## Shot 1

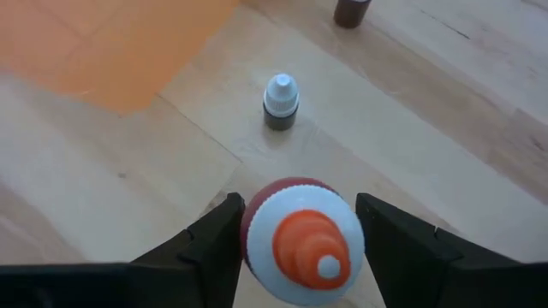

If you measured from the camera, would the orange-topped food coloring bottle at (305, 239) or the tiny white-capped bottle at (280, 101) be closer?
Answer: The orange-topped food coloring bottle.
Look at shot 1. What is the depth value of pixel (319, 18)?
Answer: About 0.183m.
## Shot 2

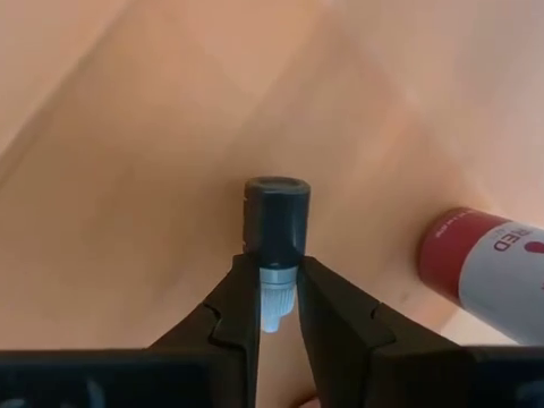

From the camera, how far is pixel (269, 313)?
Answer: About 0.101m.
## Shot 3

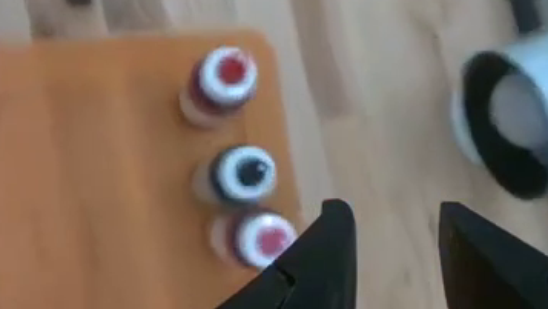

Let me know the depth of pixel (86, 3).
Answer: About 0.346m.
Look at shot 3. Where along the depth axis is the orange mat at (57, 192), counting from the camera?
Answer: About 0.329m.
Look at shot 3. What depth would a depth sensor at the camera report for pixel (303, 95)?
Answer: About 0.382m.
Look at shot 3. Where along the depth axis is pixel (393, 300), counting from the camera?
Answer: About 0.384m.
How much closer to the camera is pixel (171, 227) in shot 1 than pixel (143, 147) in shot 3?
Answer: 0.190m.
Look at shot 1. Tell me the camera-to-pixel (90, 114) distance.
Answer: About 0.168m.
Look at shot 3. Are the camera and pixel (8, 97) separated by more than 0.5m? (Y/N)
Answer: N.
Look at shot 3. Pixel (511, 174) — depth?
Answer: About 0.345m.
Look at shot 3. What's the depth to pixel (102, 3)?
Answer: About 0.349m.
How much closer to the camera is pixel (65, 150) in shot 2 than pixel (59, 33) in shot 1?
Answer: 0.090m.
